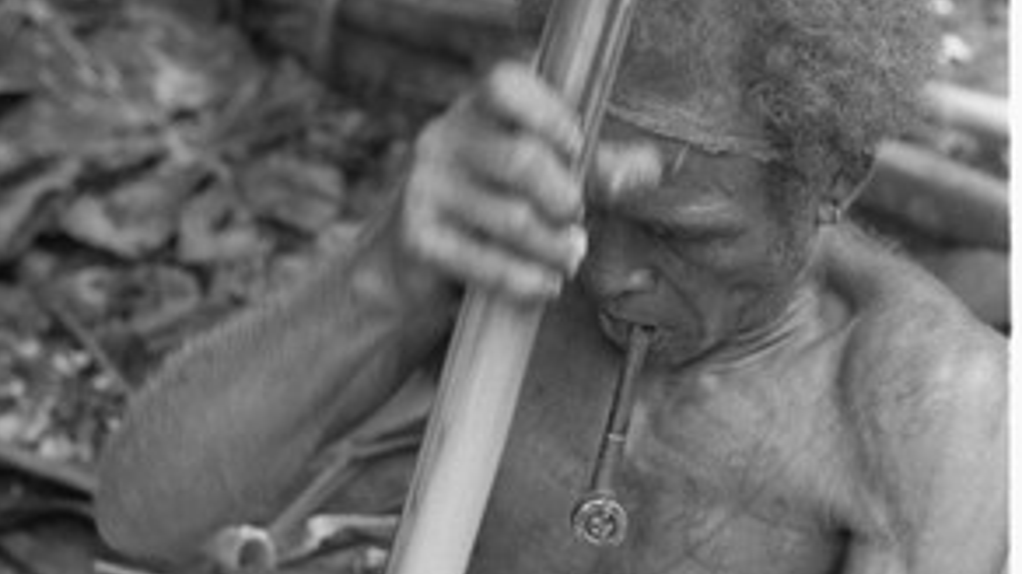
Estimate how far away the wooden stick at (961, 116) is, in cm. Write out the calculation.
Edge pixels: (924, 99), (1010, 122)
Real size ≈ 17.3 cm
Size in pixels = √((1010 − 924)² + (122 − 99)²) = 89 px
Focal length ≈ 2570 px
Depth = focal length × real size ÷ size in pixels = 2570 × 17.3 ÷ 89 = 499.6 cm
